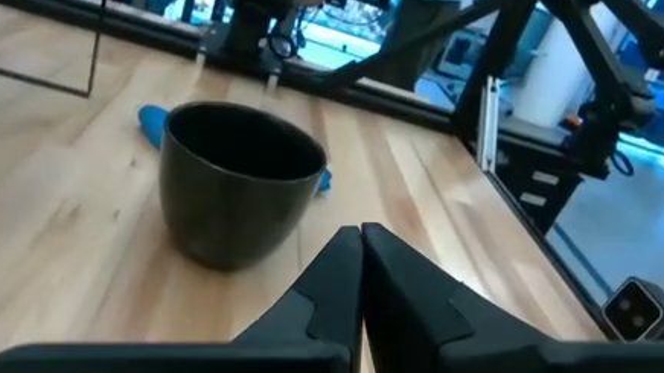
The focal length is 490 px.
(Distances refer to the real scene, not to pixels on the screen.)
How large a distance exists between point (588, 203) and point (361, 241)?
346.2 cm

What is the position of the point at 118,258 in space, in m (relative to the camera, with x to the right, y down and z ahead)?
(-0.141, 0.047, 0.320)

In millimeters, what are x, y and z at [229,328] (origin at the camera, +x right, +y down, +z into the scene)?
(-63, 86, 303)

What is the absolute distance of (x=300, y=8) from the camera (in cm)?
71.7

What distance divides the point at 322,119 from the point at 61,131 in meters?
0.335

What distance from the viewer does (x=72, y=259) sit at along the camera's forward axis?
30.5 cm

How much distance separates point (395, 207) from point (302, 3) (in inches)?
13.55

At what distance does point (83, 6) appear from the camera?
68.0 cm

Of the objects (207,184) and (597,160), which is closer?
(207,184)

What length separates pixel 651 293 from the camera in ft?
1.367

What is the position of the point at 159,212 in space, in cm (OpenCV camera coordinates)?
(-13.3, 2.0, 37.6)

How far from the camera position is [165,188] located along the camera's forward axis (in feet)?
1.030

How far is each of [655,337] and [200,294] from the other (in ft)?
1.168

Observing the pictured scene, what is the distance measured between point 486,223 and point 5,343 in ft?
1.526

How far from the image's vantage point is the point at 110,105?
495 mm

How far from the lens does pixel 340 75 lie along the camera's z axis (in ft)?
2.450

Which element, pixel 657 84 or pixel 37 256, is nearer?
pixel 37 256

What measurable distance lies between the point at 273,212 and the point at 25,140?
241mm

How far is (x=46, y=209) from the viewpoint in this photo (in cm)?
33.5

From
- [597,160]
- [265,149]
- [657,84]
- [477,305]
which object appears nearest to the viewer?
[477,305]

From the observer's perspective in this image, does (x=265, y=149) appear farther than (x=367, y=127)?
No

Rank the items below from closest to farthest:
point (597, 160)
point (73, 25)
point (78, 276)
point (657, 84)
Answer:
1. point (78, 276)
2. point (73, 25)
3. point (657, 84)
4. point (597, 160)

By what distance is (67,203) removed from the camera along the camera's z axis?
1.139 ft
